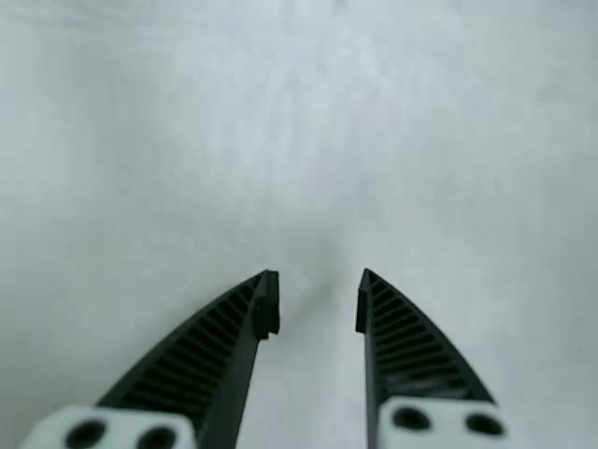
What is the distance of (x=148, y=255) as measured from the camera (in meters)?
0.17

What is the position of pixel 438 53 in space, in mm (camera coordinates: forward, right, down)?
(189, 62, -76)

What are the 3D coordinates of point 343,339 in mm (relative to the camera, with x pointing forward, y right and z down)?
(181, 19, 50)

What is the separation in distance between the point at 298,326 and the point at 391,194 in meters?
0.07

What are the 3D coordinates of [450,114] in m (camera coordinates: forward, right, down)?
(0.190, 0.068, -0.049)

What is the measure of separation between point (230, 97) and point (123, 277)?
0.276 feet

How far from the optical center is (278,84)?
17.7cm

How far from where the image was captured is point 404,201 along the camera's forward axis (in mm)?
191

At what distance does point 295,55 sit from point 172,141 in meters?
0.06

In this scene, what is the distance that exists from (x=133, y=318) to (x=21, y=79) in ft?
0.35

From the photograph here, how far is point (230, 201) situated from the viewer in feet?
0.57

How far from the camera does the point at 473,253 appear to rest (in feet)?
0.62

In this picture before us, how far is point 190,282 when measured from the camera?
16.9 centimetres

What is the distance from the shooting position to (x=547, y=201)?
0.19 m

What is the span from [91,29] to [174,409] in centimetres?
15.7

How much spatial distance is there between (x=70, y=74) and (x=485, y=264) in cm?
19.4

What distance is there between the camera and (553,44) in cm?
19.1

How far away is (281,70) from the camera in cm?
17.7
